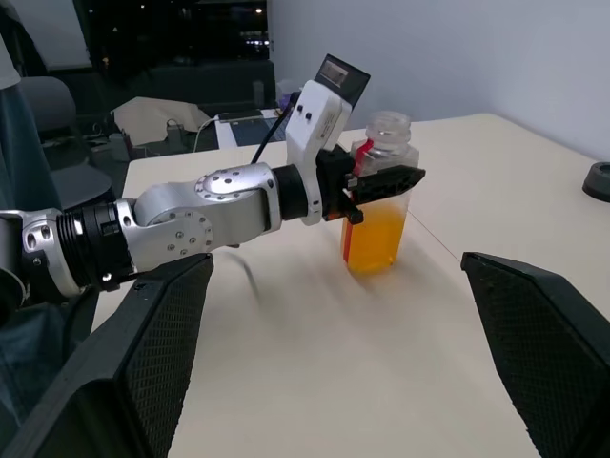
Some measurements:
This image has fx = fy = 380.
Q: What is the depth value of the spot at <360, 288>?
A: 0.403 m
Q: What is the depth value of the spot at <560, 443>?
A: 0.066 m
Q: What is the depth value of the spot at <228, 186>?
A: 0.296 m
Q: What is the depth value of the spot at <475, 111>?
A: 0.872 m
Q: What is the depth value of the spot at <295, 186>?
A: 0.315 m
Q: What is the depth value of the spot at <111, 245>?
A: 0.266 m
